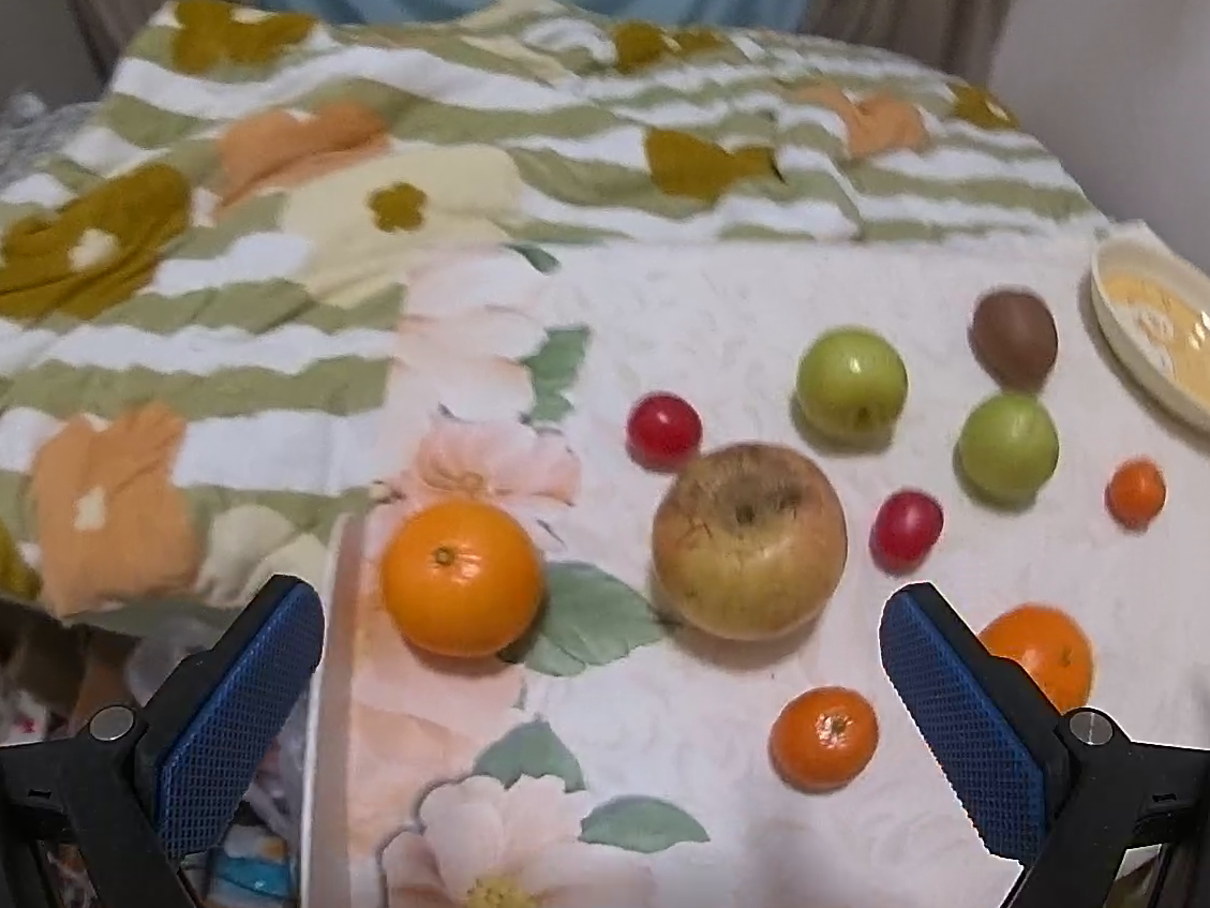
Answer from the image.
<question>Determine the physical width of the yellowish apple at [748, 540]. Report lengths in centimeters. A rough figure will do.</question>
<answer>about 7 cm</answer>
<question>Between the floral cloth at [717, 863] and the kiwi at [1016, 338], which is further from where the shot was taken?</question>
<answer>the kiwi</answer>
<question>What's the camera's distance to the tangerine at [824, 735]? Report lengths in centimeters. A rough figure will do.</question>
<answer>about 19 cm</answer>
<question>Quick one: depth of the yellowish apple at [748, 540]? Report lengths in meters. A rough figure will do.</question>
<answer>about 0.21 m</answer>
